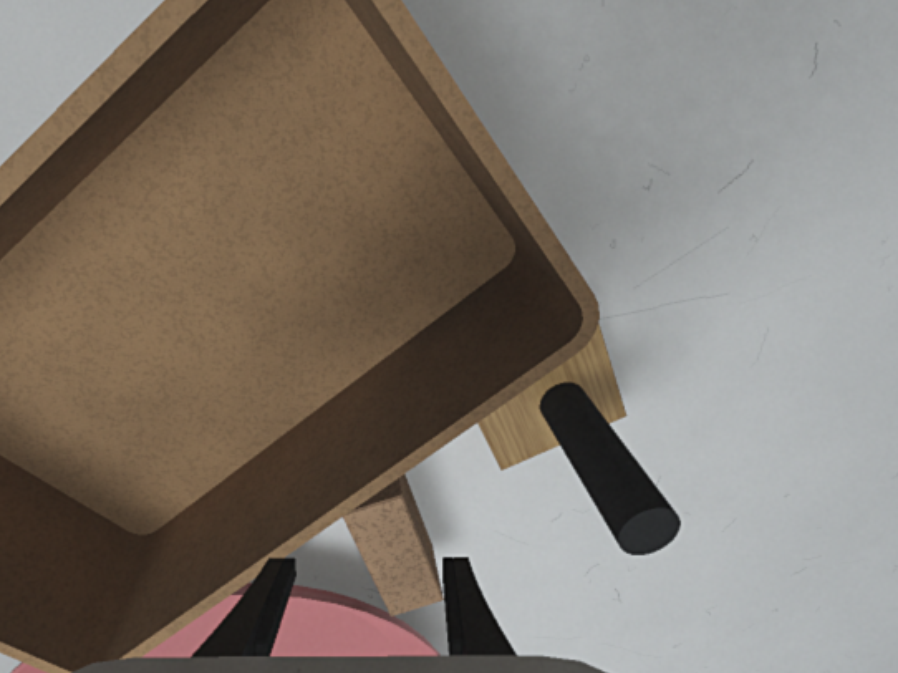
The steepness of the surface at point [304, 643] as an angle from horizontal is 0 deg.
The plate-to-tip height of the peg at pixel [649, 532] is 6.8 cm.
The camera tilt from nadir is 30 deg.
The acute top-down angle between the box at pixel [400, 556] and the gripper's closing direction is 74 deg.
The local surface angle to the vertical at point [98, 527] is 0 deg.
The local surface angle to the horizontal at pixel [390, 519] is 0 deg.
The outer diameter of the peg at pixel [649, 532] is 1.9 cm.
